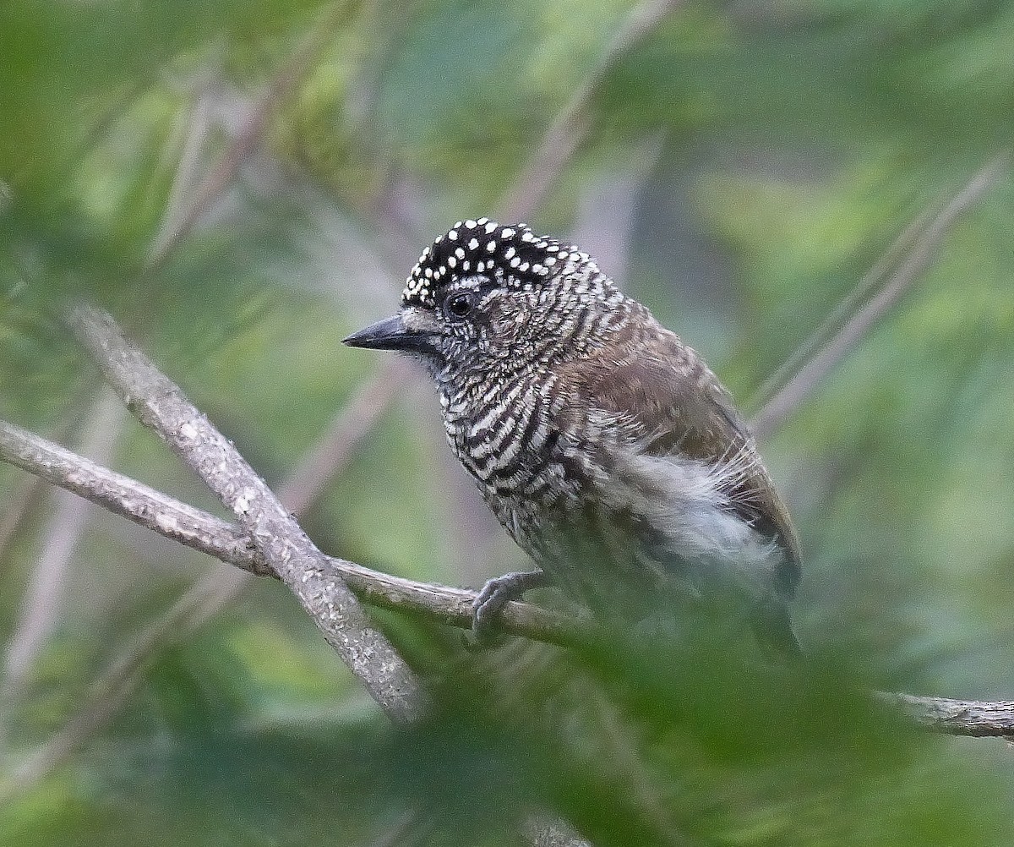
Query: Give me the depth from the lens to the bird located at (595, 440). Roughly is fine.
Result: 29 centimetres
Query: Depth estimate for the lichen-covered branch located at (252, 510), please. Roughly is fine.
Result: 24 centimetres
